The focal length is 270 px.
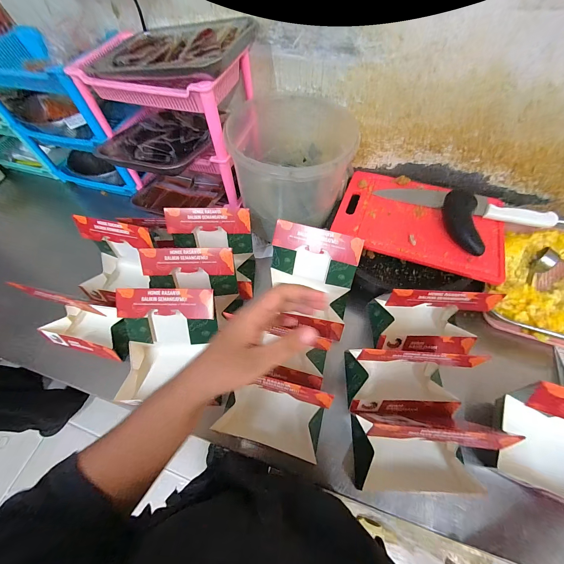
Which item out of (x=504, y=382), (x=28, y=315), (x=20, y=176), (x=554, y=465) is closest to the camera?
(x=554, y=465)

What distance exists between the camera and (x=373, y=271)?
576 millimetres

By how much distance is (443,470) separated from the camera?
0.432m

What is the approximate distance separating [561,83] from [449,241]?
0.288 metres

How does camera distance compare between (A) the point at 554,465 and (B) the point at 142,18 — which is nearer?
(A) the point at 554,465

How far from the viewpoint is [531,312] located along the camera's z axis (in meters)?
0.481

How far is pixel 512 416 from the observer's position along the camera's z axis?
475 millimetres

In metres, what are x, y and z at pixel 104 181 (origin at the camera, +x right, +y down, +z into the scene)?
(-0.535, -0.302, 0.811)

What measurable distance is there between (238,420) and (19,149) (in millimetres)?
1085

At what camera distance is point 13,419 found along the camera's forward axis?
116.4 cm

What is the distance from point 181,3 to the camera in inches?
20.30

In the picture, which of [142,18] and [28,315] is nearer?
[142,18]

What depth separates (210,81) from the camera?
1.483ft

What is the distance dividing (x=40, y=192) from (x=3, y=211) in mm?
120

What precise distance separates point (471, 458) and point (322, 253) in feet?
1.368

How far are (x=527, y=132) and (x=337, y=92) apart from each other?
369mm

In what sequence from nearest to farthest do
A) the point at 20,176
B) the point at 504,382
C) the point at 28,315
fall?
the point at 504,382 < the point at 20,176 < the point at 28,315

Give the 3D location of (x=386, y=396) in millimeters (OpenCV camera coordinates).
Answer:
(194, 211, 498)

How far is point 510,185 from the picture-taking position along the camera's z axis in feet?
1.953

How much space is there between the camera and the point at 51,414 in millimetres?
1228

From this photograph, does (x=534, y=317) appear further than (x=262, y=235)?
No

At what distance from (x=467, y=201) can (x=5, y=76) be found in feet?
3.660

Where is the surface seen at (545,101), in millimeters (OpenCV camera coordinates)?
(451, -309, 461)
